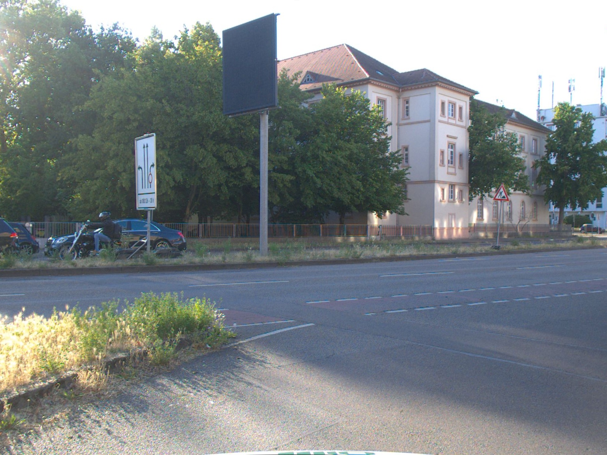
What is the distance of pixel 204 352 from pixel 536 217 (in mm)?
76550

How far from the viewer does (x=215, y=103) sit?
115 feet

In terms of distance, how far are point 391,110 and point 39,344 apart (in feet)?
165

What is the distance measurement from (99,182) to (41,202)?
8.91m

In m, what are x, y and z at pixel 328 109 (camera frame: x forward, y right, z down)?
(39.53, 1.63, -7.24)

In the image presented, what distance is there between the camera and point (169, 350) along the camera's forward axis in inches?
260

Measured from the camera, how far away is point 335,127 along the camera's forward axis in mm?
40985

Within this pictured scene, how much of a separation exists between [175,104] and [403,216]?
26.1m

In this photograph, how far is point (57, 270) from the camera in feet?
49.7

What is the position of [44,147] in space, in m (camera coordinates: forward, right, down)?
(42.38, -18.02, -5.34)

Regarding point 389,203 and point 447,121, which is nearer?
point 389,203

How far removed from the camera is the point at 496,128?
58.5 meters

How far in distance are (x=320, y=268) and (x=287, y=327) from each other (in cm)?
942

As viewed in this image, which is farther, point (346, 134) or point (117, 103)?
point (346, 134)

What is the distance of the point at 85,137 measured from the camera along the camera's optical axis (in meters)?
33.0

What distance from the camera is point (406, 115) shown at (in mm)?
54222

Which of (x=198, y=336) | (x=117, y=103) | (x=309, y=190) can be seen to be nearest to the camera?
(x=198, y=336)

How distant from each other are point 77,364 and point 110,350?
1.97 ft

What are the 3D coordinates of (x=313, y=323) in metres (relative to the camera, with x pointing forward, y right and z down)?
(9.25, 0.15, 1.38)

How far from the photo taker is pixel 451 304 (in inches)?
455

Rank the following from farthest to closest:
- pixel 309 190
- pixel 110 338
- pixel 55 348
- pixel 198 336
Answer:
pixel 309 190, pixel 198 336, pixel 110 338, pixel 55 348

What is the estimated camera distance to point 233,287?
1365cm

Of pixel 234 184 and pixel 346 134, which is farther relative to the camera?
pixel 346 134
